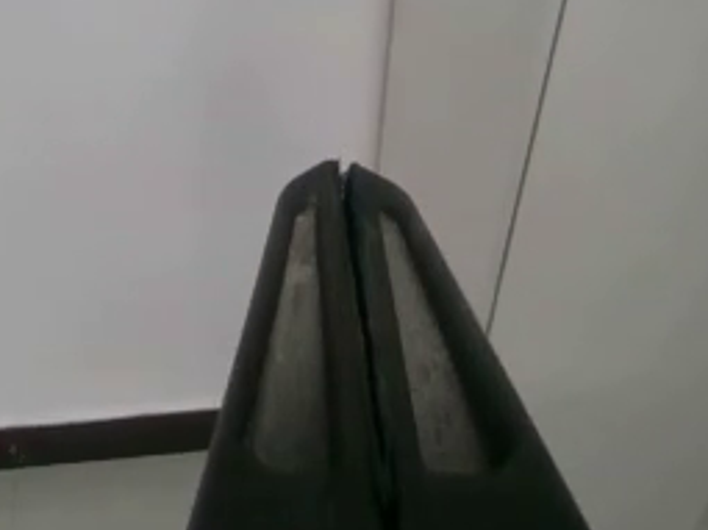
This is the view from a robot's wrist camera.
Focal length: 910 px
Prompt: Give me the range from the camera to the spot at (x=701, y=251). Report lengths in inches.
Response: 20.3

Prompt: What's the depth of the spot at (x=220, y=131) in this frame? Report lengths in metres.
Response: 0.677

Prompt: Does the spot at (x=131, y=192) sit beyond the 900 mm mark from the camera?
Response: no

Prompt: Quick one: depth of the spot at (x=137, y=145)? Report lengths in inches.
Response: 26.3

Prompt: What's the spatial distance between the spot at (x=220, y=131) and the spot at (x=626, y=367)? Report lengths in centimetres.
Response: 33.2

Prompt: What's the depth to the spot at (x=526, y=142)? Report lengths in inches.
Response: 16.9

